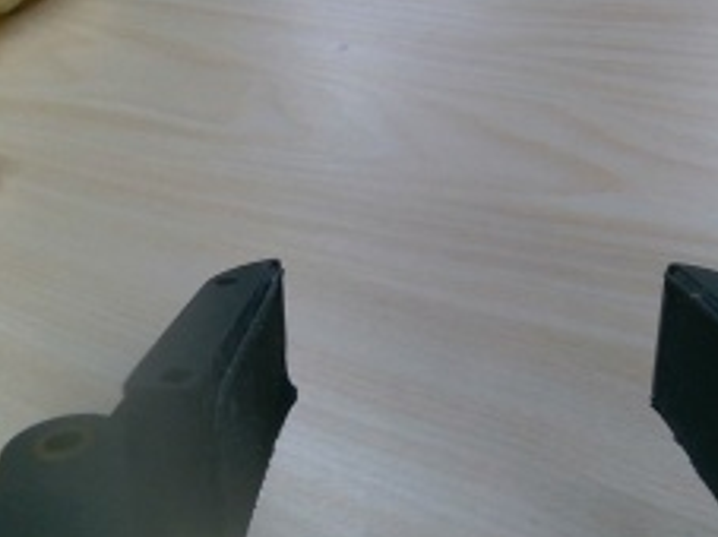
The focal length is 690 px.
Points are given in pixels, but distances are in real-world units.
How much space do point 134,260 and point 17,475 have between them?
139 mm

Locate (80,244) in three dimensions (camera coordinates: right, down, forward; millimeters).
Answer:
(-81, -7, 207)

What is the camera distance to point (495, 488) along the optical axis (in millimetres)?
138

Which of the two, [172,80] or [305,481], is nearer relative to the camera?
[305,481]

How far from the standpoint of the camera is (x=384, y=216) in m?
0.192

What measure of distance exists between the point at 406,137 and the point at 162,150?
0.081 m

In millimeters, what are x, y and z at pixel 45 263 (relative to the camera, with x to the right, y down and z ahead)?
(-90, -1, 204)

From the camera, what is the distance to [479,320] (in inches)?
6.48

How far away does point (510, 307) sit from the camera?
0.541ft

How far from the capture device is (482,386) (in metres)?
0.153

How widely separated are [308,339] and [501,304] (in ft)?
0.158

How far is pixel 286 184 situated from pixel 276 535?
0.104 metres

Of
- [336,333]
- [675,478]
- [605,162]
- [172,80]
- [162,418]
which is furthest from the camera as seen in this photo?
[172,80]

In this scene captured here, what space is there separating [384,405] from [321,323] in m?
0.029

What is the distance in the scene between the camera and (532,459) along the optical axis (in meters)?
0.140

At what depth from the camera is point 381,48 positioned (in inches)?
9.63

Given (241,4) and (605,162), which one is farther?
(241,4)

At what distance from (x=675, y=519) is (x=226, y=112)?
0.599ft

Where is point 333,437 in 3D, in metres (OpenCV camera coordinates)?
(-0.005, 0.037, 0.152)

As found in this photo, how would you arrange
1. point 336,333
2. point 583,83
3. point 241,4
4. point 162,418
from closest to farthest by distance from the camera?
point 162,418, point 336,333, point 583,83, point 241,4

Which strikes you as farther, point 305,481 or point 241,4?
point 241,4

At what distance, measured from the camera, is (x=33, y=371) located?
0.180 m

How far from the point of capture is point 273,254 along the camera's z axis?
0.625ft
